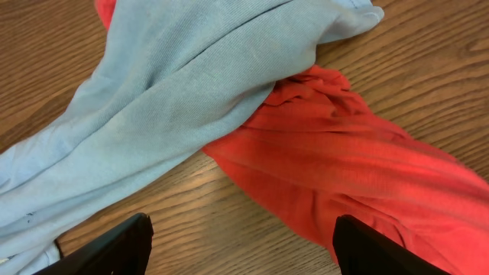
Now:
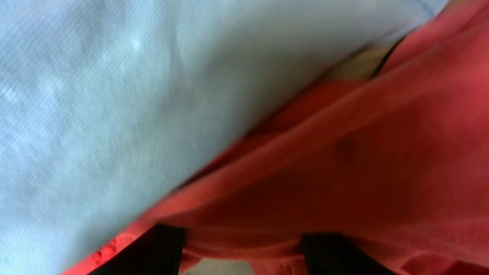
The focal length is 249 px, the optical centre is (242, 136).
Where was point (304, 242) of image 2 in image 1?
on the gripper
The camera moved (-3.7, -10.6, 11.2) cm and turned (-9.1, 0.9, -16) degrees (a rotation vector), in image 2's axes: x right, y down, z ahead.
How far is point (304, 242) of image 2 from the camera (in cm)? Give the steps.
In image 1: it moves with the camera, so can't triangulate
Estimated depth ~ 9.0 cm
